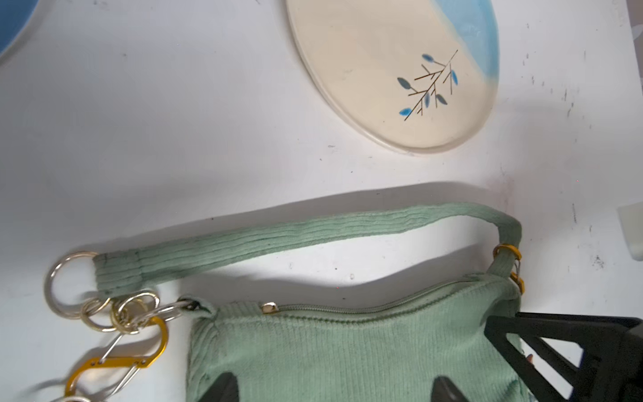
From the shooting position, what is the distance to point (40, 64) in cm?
16.8

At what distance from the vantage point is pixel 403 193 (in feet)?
0.80

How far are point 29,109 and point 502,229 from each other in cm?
33.6

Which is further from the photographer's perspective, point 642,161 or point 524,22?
point 642,161

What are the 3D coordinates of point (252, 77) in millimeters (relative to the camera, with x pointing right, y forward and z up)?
(-46, 208, 76)

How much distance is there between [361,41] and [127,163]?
0.18m

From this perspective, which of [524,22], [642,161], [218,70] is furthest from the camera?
[642,161]

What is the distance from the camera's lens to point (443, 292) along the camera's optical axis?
0.735ft

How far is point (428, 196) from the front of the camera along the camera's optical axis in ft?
0.82

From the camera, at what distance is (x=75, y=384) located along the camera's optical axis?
154 mm

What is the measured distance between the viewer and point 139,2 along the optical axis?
0.620 ft

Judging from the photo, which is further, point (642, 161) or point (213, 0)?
point (642, 161)

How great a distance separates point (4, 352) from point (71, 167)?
88mm

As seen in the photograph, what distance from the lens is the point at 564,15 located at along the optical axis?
364 mm

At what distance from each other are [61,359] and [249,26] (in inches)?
8.25

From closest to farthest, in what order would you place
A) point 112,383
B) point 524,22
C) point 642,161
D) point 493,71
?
point 112,383
point 493,71
point 524,22
point 642,161

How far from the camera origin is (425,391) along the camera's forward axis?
0.21 m

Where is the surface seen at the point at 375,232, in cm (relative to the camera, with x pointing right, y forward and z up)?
(4.2, 22.7, -2.3)

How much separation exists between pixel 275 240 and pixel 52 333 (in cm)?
11.8

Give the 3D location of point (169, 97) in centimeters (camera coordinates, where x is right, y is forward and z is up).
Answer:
(-9.0, 18.8, 5.7)

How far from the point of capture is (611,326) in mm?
157

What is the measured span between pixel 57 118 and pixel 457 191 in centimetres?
27.9

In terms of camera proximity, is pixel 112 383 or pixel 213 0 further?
pixel 213 0
